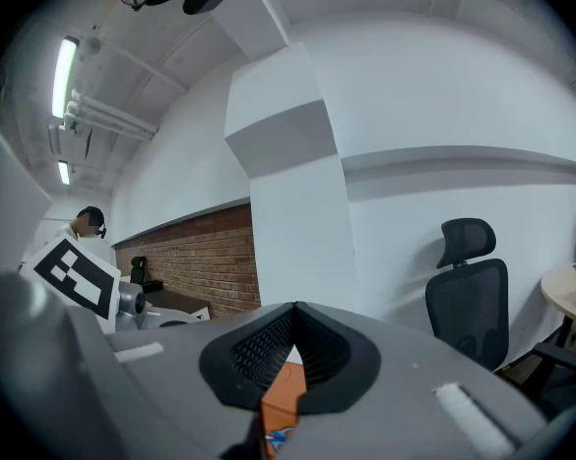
<question>Find the depth of point (356,117). I need it in cm. Reply in plain English.</question>
<answer>It's roughly 49.8 centimeters from the lens.</answer>
<question>Find the depth of point (305,129). I need it in cm. Reply in plain English.</question>
<answer>It's roughly 46.4 centimeters from the lens.</answer>
<question>Find the depth of point (174,214). I need it in cm. Reply in plain English.</question>
<answer>It's roughly 104.2 centimeters from the lens.</answer>
